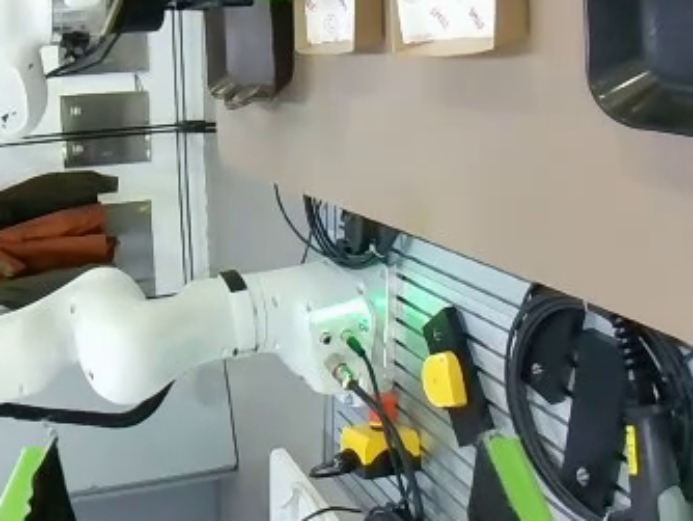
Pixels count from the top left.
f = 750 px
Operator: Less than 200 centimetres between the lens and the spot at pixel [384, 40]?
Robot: Yes.
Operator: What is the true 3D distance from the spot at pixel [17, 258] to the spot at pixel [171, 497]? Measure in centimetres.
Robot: 183.1 centimetres.
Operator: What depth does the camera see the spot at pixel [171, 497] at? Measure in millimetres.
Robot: 4510 millimetres.
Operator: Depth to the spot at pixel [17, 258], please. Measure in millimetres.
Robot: 3702 millimetres.
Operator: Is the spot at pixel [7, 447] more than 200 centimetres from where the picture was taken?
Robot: Yes.
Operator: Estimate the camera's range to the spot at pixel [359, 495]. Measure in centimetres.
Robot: 106.8 centimetres.
